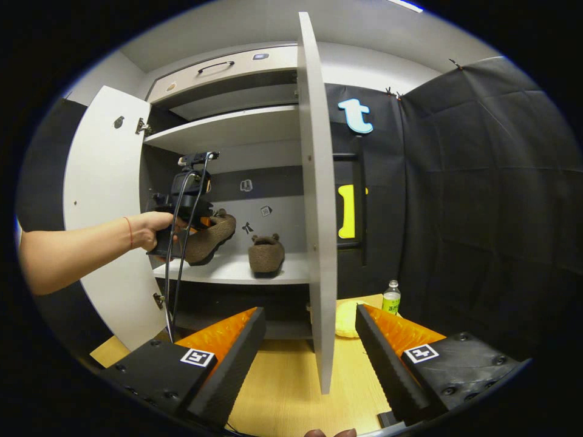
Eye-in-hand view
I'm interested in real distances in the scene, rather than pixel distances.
[INFO] point (187, 114) / point (371, 287) distance: 134.6 cm
[INFO] proximity winner point (371, 287) vs point (187, 264): Point (187, 264)
[INFO] point (455, 264) to point (187, 264) dist: 107.0 cm
[INFO] excess range of point (453, 139) relative to point (149, 181): 10.0 cm
[INFO] depth reading for point (198, 222): 37.5 cm
